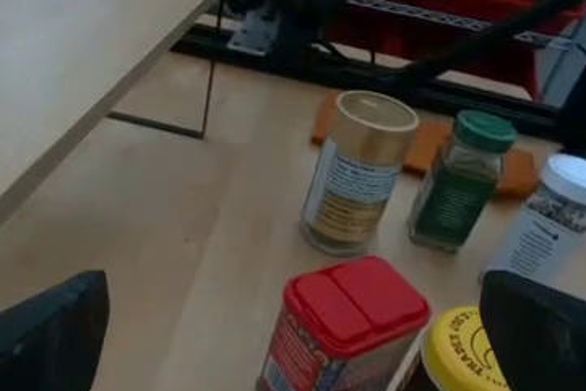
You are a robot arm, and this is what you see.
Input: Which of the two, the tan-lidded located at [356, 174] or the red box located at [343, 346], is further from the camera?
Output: tan-lidded
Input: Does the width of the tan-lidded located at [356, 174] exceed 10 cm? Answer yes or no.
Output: No.
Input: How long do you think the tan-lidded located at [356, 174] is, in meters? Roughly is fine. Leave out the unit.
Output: 0.12
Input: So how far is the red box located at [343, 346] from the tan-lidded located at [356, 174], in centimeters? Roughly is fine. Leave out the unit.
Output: 16
